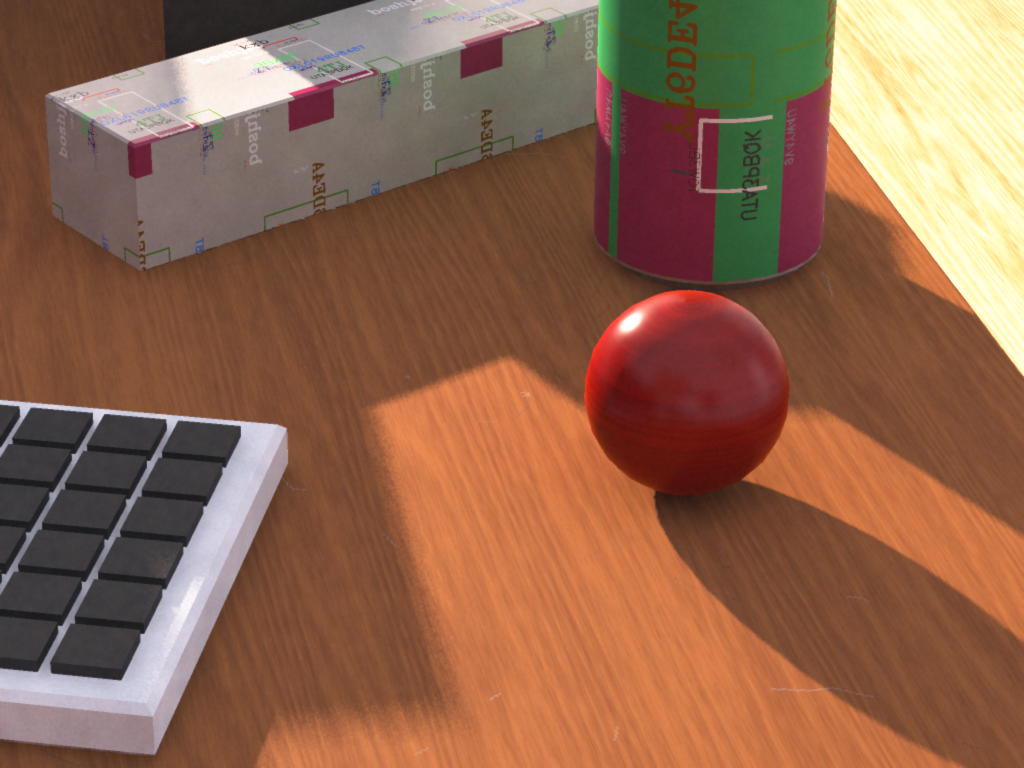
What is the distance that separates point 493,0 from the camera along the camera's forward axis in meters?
0.987

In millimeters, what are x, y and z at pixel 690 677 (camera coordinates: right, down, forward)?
(41, 67, 729)

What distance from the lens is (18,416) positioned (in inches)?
31.63

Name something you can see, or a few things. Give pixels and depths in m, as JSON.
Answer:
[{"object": "box", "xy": [313, 118], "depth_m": 0.927}]

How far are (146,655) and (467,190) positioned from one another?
0.284 metres

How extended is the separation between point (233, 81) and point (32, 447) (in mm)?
181

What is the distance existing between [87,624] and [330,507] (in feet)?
0.308

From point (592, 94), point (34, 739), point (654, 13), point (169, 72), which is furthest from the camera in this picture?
point (592, 94)

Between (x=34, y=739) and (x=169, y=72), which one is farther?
(x=169, y=72)

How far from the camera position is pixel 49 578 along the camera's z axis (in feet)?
2.401

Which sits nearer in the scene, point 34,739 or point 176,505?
point 34,739

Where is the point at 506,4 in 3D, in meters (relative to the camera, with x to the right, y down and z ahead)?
(-0.002, -0.117, 0.984)

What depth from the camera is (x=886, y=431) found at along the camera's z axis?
0.831 m

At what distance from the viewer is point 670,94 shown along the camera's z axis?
0.872 m

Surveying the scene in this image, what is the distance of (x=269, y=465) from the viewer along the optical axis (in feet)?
2.586

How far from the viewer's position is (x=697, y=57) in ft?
2.835

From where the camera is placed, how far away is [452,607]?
0.754 meters

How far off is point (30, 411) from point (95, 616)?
3.88 inches
